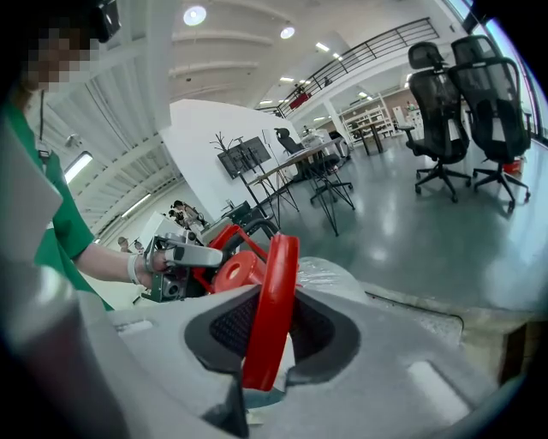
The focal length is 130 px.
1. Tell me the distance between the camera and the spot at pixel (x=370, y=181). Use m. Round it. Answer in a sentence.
Looking through the camera, the spot at pixel (x=370, y=181) is about 1.6 meters away.
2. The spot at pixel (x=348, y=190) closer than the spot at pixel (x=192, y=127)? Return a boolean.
True
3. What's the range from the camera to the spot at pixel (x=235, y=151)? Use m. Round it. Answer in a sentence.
The estimated depth of the spot at pixel (x=235, y=151) from the camera is 2.8 meters.
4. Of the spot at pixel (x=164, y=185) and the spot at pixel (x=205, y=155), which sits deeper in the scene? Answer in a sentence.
Comparing the spot at pixel (x=205, y=155) and the spot at pixel (x=164, y=185), the more distant object is the spot at pixel (x=164, y=185).
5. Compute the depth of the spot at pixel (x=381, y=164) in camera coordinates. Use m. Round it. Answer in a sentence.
The estimated depth of the spot at pixel (x=381, y=164) from the camera is 1.8 meters.
